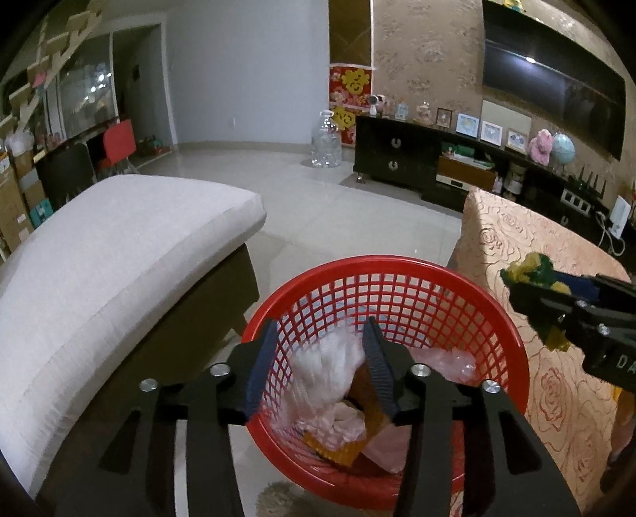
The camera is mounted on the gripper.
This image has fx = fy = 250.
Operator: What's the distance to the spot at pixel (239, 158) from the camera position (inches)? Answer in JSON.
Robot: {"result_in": 80.1}
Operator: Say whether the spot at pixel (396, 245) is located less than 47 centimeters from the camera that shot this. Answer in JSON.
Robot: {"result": false}
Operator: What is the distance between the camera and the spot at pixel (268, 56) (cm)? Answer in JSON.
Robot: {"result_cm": 154.9}
